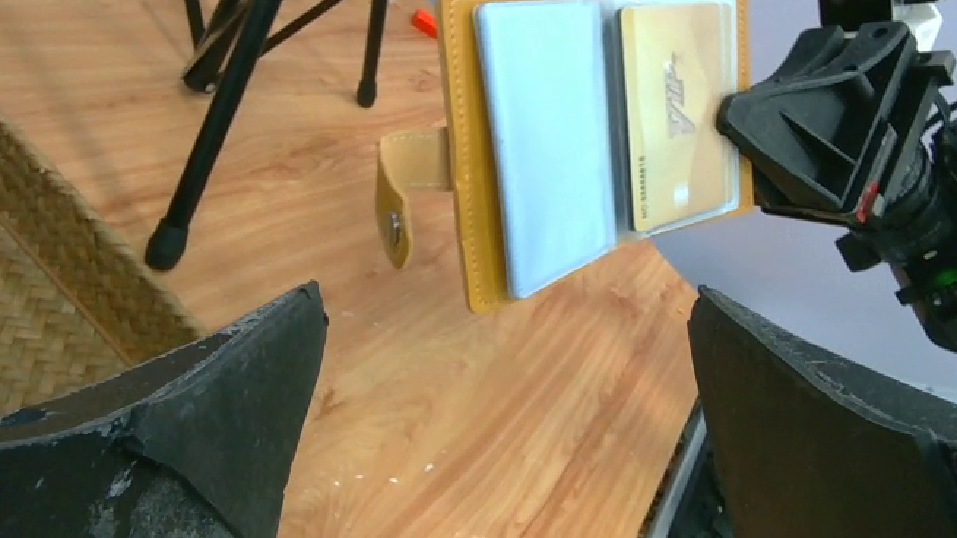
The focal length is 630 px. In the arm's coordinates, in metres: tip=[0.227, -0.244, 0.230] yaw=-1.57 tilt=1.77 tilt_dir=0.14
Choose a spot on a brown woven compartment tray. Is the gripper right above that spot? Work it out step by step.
Brown woven compartment tray: at (27, 307)
Spot straight below the gripper: below the image
Offset right in the image ~ -0.127 m
Offset up in the image ~ 0.099 m
Image right, in the arm's axes = (cos(yaw), sin(yaw)) = (cos(-1.57), sin(-1.57)) = (0.001, -1.000)
Image up, in the arm's axes = (-sin(yaw), cos(yaw)) = (1.000, 0.001)
Move = offset right * image right + offset up * image up = -0.127 * (0.001, -1.000) + 0.099 * (1.000, 0.001) = (0.099, 0.127) m
Target = tip + move = (0.227, -0.244) + (0.099, 0.127) = (0.326, -0.117) m
Distance to move = sqrt(0.099**2 + 0.127**2) = 0.161 m
Lined up (within 0.02 m)? 0.161 >= 0.02, so no
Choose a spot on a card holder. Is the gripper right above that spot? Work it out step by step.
Card holder: at (526, 154)
Spot straight below the gripper: below the image
Offset right in the image ~ 0.005 m
Offset up in the image ~ 0.070 m
Image right, in the arm's axes = (cos(yaw), sin(yaw)) = (cos(-1.57), sin(-1.57)) = (0.001, -1.000)
Image up, in the arm's axes = (-sin(yaw), cos(yaw)) = (1.000, 0.001)
Move = offset right * image right + offset up * image up = 0.005 * (0.001, -1.000) + 0.070 * (1.000, 0.001) = (0.070, -0.005) m
Target = tip + move = (0.227, -0.244) + (0.070, -0.005) = (0.297, -0.249) m
Distance to move = sqrt(0.070**2 + (-0.005)**2) = 0.070 m
Lined up (within 0.02 m)? 0.070 >= 0.02, so no
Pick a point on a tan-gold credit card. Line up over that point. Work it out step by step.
Tan-gold credit card: at (677, 44)
Spot straight below the gripper: below the image
Offset right in the image ~ 0.047 m
Offset up in the image ~ 0.131 m
Image right, in the arm's axes = (cos(yaw), sin(yaw)) = (cos(-1.57), sin(-1.57)) = (0.001, -1.000)
Image up, in the arm's axes = (-sin(yaw), cos(yaw)) = (1.000, 0.001)
Move = offset right * image right + offset up * image up = 0.047 * (0.001, -1.000) + 0.131 * (1.000, 0.001) = (0.131, -0.047) m
Target = tip + move = (0.227, -0.244) + (0.131, -0.047) = (0.358, -0.291) m
Distance to move = sqrt(0.131**2 + (-0.047)**2) = 0.139 m
Already lined up (within 0.02 m)? 0.139 >= 0.02, so no
